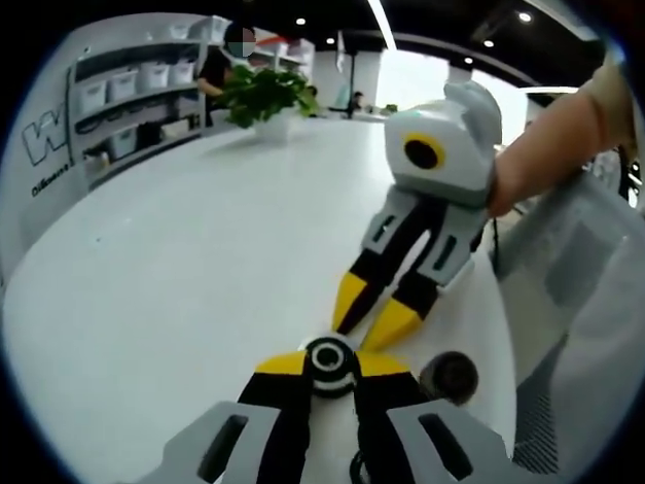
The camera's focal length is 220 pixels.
<question>Give me the range from the camera to the spot at pixel (234, 218). Answer in a sentence.</question>
<answer>The range from the camera to the spot at pixel (234, 218) is 280 millimetres.</answer>
<question>Of the spot at pixel (220, 115) and the spot at pixel (446, 326), which lies nearer to the camera? Answer in a sentence.</question>
<answer>Depth-wise, of the spot at pixel (220, 115) and the spot at pixel (446, 326), the nearer is the spot at pixel (446, 326).</answer>
<question>Distance between the spot at pixel (492, 300) and the metal wheel at (328, 364) please
Answer in a sentence.</question>
<answer>The actual distance between the spot at pixel (492, 300) and the metal wheel at (328, 364) is close to 185 millimetres.</answer>
<question>which one is more distant the spot at pixel (384, 367) or the metal wheel at (328, 364)
Answer in a sentence.</question>
<answer>Between the spot at pixel (384, 367) and the metal wheel at (328, 364), the greater distance from the camera belongs to the metal wheel at (328, 364).</answer>
<question>the depth at the spot at pixel (490, 264)? Answer in a sentence.</question>
<answer>In camera coordinates, the spot at pixel (490, 264) has a depth of 220 millimetres.</answer>
<question>Estimate the distance from the camera to the spot at pixel (492, 300). Answer in a sentence.</question>
<answer>In camera coordinates, the spot at pixel (492, 300) has a depth of 174 millimetres.</answer>
<question>How far is the spot at pixel (220, 115) away from the spot at pixel (234, 218)? Answer in a sentence.</question>
<answer>The spot at pixel (234, 218) lies at a distance from the spot at pixel (220, 115) of about 1077 millimetres.</answer>
<question>How far from the camera would you say the spot at pixel (265, 117) is? Answer in a sentence.</question>
<answer>From where the picture was taken, the spot at pixel (265, 117) is about 610 millimetres away.</answer>
